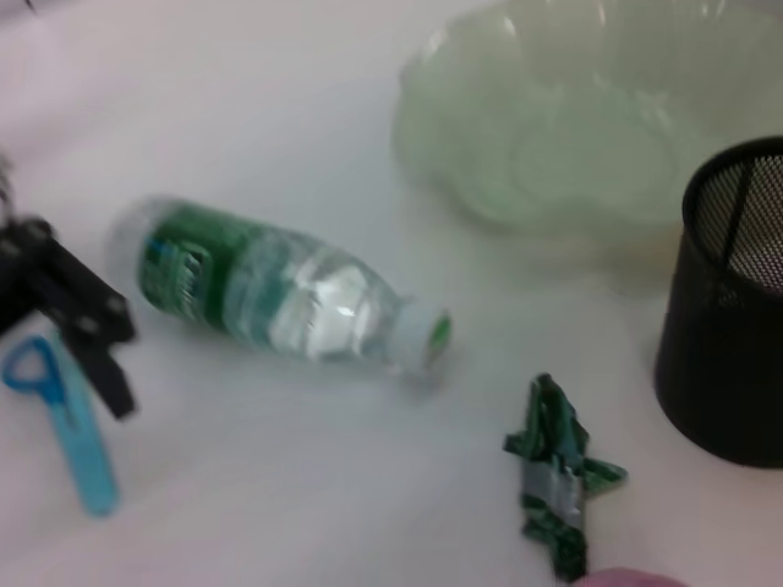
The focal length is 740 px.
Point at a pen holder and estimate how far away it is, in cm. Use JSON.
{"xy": [734, 307], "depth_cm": 24.4}
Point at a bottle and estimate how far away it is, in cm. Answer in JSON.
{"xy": [283, 295], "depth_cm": 33.1}
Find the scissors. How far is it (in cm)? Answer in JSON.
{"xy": [67, 415], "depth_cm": 36.0}
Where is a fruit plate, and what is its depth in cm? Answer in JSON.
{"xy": [576, 109], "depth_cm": 45.9}
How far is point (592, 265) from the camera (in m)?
0.383
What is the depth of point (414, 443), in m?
0.329
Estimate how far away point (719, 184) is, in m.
0.278
